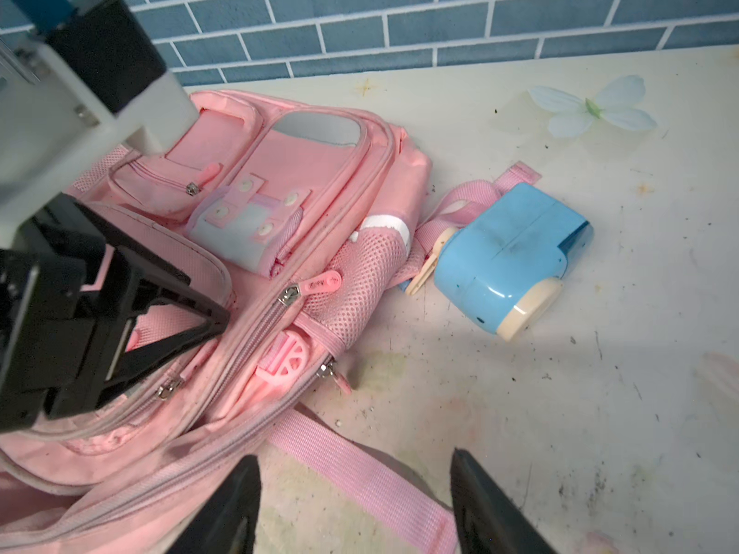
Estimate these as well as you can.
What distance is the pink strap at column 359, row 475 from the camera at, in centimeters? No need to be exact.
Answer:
Roughly 20 centimeters from the viewpoint.
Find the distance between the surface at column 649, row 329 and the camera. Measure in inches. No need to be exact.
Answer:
Close to 9 inches.
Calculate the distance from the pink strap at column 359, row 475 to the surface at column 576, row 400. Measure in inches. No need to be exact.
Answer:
Estimated: 6 inches.
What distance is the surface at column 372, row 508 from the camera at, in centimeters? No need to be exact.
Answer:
About 19 centimeters from the camera.
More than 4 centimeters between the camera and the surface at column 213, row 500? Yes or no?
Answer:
Yes
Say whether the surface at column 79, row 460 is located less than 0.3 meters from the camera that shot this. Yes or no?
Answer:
Yes
